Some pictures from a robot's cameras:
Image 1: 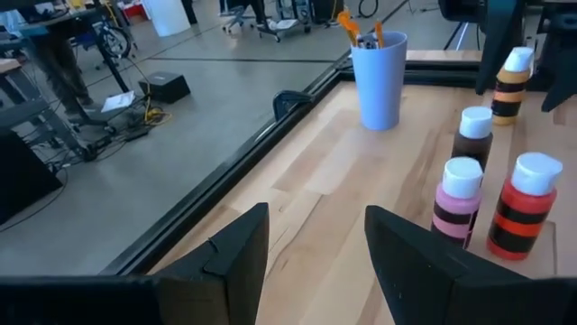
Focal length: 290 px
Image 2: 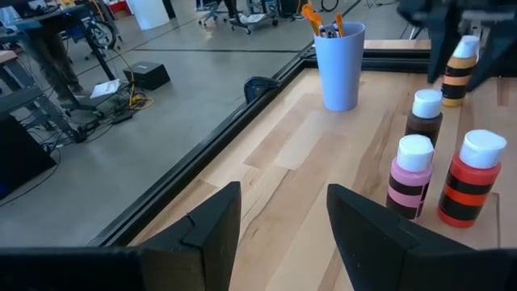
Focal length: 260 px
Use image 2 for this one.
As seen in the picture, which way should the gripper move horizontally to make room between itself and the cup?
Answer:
Left
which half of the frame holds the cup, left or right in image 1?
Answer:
Right
